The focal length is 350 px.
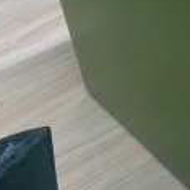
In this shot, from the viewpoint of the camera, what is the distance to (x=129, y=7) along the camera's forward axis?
13.7 centimetres

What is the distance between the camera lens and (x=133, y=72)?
0.527 feet

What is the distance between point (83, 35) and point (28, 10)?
0.502 feet

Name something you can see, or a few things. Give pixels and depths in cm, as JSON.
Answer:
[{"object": "green lid", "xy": [173, 59], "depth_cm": 12.6}]

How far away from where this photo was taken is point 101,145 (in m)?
0.207

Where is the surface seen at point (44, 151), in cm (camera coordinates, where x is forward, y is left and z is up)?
(8.8, 1.1, -1.4)

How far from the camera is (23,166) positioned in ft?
0.266

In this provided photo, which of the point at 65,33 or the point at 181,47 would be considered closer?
the point at 181,47

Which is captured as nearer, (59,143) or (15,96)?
(59,143)

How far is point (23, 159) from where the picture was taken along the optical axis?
3.19 inches

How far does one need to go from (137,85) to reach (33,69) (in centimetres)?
12.3

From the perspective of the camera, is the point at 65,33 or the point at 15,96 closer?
the point at 15,96

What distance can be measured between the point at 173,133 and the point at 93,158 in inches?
2.37

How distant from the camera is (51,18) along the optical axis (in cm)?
31.9

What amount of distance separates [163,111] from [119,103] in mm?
46

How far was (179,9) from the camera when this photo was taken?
0.359 ft

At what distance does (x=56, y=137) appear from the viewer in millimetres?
219

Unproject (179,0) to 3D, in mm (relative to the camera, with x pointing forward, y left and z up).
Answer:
(108, -26, 29)
